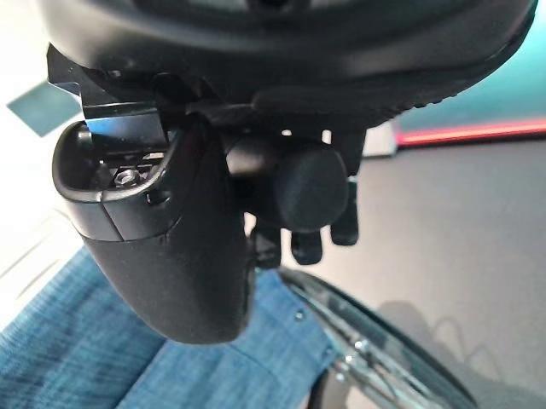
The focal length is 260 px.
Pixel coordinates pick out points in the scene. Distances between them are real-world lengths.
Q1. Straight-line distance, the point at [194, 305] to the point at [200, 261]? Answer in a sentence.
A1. A string stretched from the point at [194, 305] to the point at [200, 261] would measure 0.7 inches.

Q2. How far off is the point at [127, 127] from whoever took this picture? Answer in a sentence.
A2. The camera is separated from the point at [127, 127] by 2.4 inches.

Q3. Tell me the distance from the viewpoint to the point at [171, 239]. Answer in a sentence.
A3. Judging by eye, the point at [171, 239] is 2.6 inches from the camera.

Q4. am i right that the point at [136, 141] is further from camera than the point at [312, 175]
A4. No.

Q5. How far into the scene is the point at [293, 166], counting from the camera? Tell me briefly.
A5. The depth of the point at [293, 166] is 3.5 inches.

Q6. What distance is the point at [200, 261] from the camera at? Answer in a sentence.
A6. Seen from the camera, the point at [200, 261] lies at a depth of 3.0 inches.

